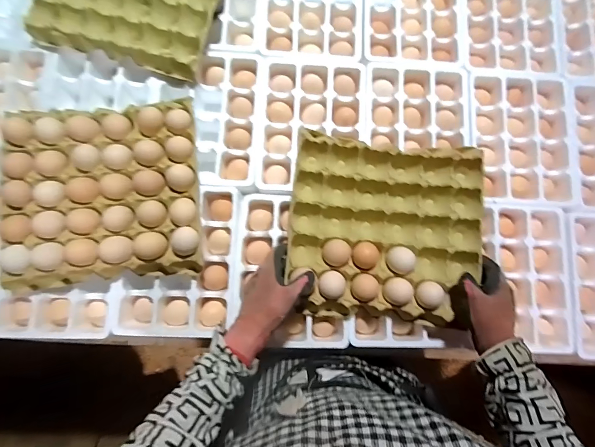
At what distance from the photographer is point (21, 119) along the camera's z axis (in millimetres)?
519

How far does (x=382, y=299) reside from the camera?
51.1cm

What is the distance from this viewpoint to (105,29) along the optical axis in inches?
21.64

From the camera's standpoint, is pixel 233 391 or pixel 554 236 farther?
pixel 554 236

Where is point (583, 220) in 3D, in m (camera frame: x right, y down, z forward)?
(0.507, -0.007, 0.569)

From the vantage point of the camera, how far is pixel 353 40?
0.59 metres

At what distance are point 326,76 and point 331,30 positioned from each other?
0.307ft

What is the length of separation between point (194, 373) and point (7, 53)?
0.64m

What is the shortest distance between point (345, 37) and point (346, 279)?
0.44 meters

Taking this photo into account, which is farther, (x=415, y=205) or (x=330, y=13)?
(x=330, y=13)

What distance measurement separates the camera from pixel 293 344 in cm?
52.5

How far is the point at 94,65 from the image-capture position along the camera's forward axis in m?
0.58

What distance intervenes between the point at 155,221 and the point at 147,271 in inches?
3.10

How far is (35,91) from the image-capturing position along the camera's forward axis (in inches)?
23.33

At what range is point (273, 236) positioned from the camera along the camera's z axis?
0.55m

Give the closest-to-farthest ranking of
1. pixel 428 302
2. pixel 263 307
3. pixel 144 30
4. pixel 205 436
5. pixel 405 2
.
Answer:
pixel 205 436
pixel 263 307
pixel 428 302
pixel 144 30
pixel 405 2

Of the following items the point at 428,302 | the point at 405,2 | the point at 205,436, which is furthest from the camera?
the point at 405,2

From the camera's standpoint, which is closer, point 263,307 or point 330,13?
point 263,307

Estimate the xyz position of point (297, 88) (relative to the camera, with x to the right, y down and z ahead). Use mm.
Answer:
(1, -239, 571)

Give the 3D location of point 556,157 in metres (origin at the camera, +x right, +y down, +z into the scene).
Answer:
(0.473, -0.122, 0.582)

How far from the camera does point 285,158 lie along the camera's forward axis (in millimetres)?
562

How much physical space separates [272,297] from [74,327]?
345 millimetres

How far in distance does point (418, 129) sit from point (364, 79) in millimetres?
131
